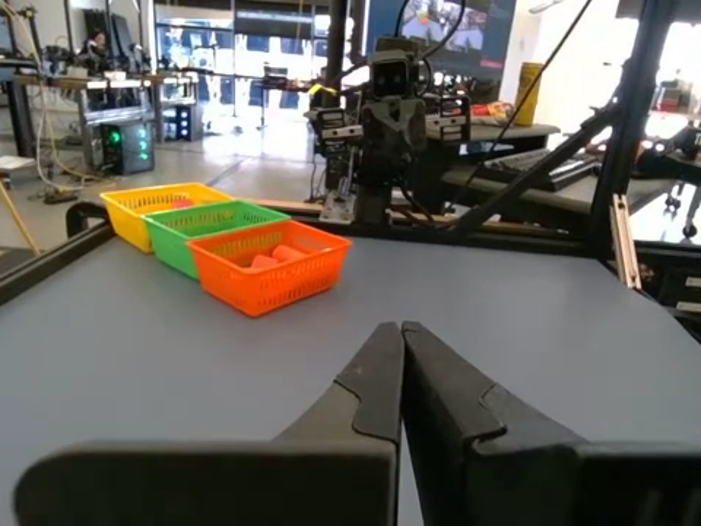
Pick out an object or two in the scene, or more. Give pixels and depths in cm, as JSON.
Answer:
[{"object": "tray", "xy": [267, 287], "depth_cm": 47.6}]

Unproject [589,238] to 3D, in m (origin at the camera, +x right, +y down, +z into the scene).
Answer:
(0.376, -0.038, 0.737)

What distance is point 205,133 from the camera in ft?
16.30

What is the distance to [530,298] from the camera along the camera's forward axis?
0.57m

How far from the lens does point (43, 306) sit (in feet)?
1.53

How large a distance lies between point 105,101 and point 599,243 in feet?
15.51

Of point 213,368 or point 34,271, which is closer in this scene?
point 213,368

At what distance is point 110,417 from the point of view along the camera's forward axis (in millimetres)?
330

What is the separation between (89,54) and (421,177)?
167.70 inches

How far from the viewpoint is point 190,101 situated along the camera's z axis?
4.73 meters

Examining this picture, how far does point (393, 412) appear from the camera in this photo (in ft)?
0.21

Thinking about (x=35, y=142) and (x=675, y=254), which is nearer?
(x=675, y=254)

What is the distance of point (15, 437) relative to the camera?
30.6 cm

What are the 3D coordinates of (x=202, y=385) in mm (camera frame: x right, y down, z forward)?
(-116, 96, 371)

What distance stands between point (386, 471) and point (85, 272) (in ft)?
1.95

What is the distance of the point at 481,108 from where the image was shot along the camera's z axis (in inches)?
46.37

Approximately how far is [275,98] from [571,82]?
9.139ft

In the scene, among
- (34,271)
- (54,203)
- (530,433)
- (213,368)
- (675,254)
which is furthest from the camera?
(54,203)
